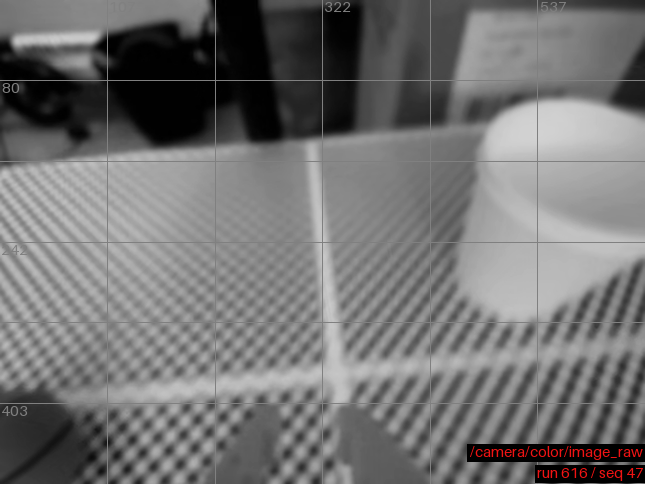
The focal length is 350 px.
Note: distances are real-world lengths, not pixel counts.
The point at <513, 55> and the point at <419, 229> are 30 cm apart.
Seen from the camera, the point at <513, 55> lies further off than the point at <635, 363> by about 20 cm.
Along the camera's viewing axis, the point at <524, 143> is 19 cm out.
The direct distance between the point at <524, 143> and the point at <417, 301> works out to 10 cm.
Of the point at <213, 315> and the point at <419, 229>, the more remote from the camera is the point at <419, 229>.
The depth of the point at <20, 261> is 22 cm.
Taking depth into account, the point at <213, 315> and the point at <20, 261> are 13 cm apart.
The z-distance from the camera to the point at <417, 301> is 21 cm.
